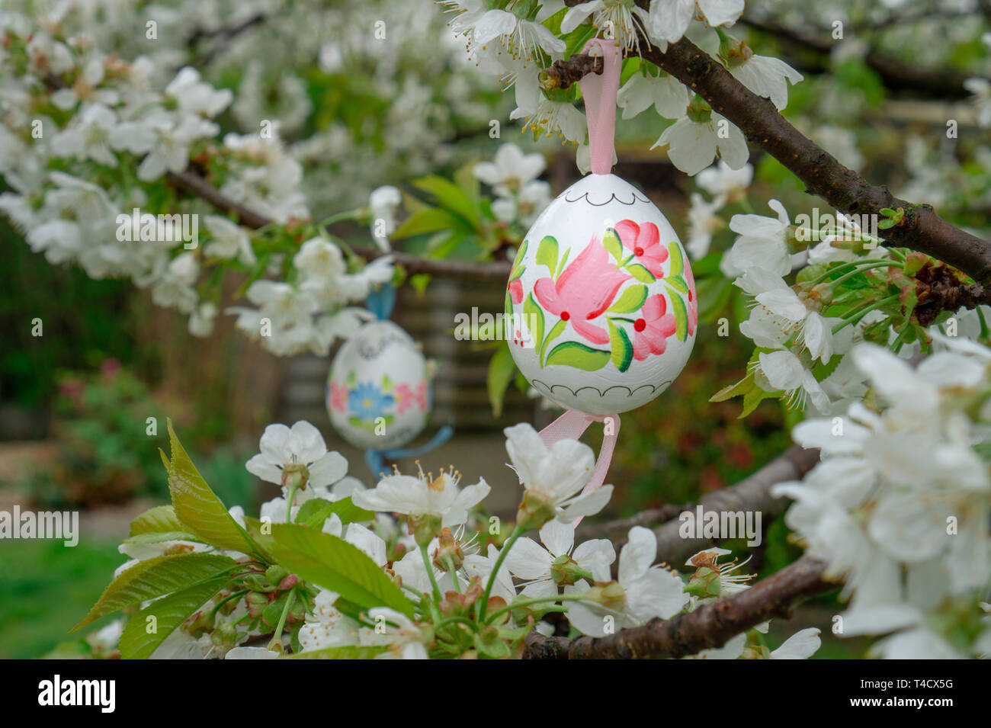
(1) What's the depth of the pink ribbon at (603, 104) in this frame in inches? Return JSON.
Solution: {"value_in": 11.0}
(2) Width of the pink ribbon at (603, 104) please. [inches] Return JSON.
Solution: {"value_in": 0.3}
(3) farther from camera: the tree branch at (367, 254) or the green leaf at (155, 579)? Return JSON.
Solution: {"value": "tree branch"}
